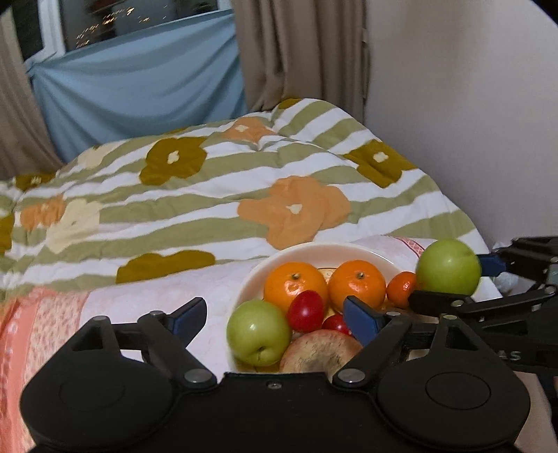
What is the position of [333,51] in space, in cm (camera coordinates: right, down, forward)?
(27.8, -92.7, 98.4)

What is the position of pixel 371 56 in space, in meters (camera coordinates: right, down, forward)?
(0.469, -0.912, 0.972)

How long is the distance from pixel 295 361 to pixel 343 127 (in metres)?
0.918

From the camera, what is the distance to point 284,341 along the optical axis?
19.2 cm

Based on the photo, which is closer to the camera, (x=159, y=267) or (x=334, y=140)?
(x=159, y=267)

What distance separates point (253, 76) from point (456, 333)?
122.6 cm

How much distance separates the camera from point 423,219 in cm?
55.7

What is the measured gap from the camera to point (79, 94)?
0.909 m

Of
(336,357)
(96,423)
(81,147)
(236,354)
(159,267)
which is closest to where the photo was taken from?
(96,423)

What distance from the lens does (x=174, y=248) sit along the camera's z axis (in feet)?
1.921

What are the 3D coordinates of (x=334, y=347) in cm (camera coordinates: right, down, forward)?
(4.1, 7.3, 16.7)

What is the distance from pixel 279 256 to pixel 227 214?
0.391 meters

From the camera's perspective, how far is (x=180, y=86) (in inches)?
43.18

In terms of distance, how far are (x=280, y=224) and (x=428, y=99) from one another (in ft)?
2.607

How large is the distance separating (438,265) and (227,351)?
17.8 centimetres

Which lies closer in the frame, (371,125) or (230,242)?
(230,242)

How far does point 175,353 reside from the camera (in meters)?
0.072

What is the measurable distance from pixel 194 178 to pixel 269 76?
0.590 meters

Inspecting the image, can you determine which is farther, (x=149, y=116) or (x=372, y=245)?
(x=149, y=116)

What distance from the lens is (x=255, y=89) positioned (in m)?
1.058

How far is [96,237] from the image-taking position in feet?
2.047

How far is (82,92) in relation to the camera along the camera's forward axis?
35.69 inches

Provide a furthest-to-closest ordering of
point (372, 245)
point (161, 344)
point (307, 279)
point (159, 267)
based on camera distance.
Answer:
point (159, 267)
point (372, 245)
point (307, 279)
point (161, 344)
